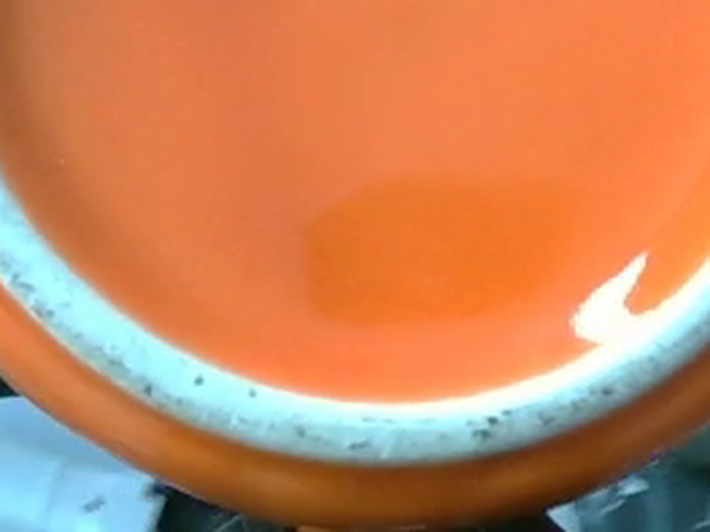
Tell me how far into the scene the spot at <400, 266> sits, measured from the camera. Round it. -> 8 cm
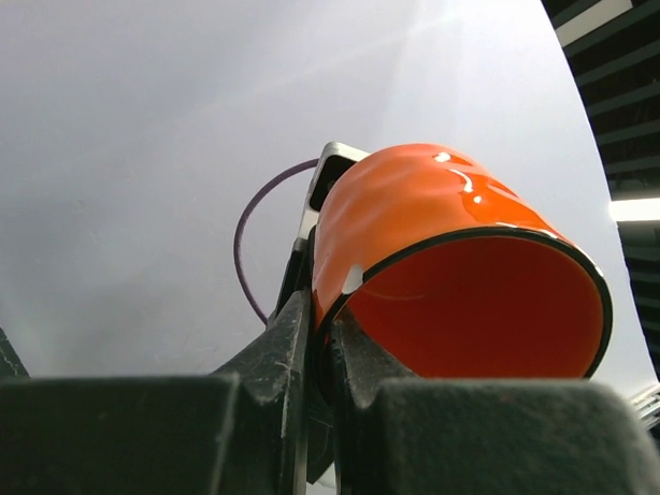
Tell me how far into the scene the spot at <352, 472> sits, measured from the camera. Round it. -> 6 cm
